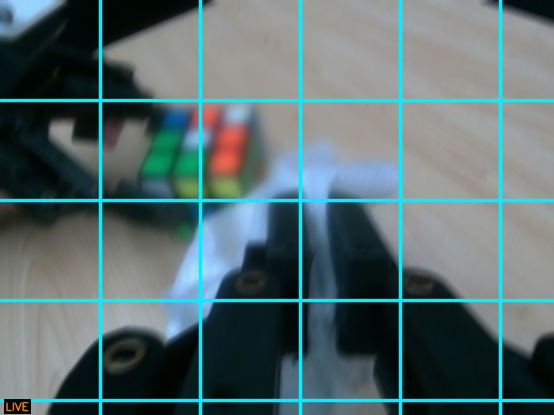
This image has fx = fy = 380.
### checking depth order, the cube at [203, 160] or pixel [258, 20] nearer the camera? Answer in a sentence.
The closer one is the cube at [203, 160].

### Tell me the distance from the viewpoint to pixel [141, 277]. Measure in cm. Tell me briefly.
23.7 cm or so.

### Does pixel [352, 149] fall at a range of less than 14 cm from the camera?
No

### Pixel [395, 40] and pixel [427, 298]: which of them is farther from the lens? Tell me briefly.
Probably pixel [395, 40].

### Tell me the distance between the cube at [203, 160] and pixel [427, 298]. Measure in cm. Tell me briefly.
Roughly 14.6 cm in a straight line.

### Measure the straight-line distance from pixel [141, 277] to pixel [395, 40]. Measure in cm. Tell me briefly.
About 31.6 cm.

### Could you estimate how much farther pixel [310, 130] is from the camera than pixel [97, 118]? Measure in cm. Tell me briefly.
7.0 cm, approximately.

